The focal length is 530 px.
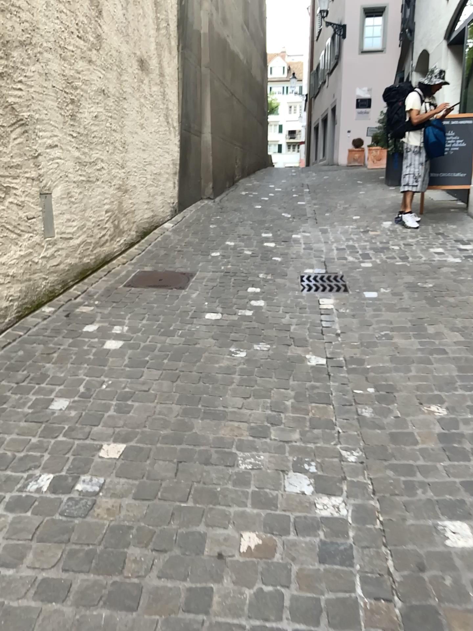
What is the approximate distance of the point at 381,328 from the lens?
3.32 meters

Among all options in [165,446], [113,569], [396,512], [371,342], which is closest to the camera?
[113,569]

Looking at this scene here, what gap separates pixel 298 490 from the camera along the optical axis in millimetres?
1908

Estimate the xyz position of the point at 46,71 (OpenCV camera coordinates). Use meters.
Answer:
(-1.25, -1.57, 3.52)

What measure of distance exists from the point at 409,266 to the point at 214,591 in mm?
3629

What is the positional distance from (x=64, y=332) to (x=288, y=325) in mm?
1382

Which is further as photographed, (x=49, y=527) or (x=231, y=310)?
(x=231, y=310)

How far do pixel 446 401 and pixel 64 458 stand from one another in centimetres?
170

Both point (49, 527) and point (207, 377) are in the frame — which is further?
point (207, 377)

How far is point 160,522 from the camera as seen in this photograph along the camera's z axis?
5.73ft

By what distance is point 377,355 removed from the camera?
9.73 feet

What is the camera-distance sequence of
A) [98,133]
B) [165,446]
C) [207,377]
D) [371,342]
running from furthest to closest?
[98,133] → [371,342] → [207,377] → [165,446]

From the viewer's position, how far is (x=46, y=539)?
5.49 feet

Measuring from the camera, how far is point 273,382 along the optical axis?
2.68 meters

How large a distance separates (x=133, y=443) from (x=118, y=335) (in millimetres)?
1132

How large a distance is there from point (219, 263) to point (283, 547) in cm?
326

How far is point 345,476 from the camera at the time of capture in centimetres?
200

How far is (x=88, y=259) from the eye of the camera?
417 centimetres

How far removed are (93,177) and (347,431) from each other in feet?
9.76

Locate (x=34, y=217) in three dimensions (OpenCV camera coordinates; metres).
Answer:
(-1.28, -0.58, 3.38)

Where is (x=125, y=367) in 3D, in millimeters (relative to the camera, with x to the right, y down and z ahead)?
(-578, 309, 2787)

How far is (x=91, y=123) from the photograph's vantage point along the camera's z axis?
4152mm

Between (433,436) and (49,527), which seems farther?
(433,436)
